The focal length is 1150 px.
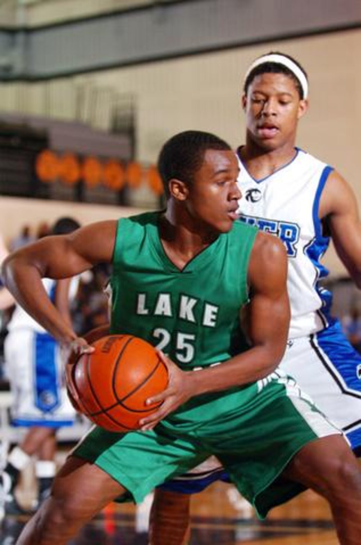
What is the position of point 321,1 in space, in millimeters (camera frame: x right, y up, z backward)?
(1651, 3161, -13375)

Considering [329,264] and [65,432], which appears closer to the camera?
[65,432]

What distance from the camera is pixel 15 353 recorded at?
7.62 metres

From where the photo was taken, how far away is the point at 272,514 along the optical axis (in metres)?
6.88

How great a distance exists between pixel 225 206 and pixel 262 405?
25.7 inches

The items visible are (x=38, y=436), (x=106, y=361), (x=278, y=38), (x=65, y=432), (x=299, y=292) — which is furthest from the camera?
(x=278, y=38)

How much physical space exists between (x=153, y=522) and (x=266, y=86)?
1641 millimetres

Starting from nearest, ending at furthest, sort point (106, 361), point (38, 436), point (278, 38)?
point (106, 361) → point (38, 436) → point (278, 38)

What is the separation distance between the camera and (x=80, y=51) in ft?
56.8

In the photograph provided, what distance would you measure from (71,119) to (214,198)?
1594 centimetres

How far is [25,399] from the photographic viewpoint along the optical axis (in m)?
7.49

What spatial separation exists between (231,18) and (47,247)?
1175 centimetres

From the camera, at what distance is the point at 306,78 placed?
434 centimetres

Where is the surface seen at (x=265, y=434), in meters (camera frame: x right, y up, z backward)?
(0.27, -0.51, -3.59)

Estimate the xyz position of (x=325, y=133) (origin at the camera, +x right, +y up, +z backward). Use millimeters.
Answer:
(2223, 2131, -17609)

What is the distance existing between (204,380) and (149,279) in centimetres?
40

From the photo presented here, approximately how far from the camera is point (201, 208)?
3.54 meters

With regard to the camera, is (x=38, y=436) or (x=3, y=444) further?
(x=3, y=444)

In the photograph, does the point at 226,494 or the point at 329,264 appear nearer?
the point at 226,494

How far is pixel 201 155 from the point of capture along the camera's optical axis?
11.6 feet

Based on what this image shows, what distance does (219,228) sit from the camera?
3541 mm

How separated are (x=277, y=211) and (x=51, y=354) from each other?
373 centimetres

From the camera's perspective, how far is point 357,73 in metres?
17.2
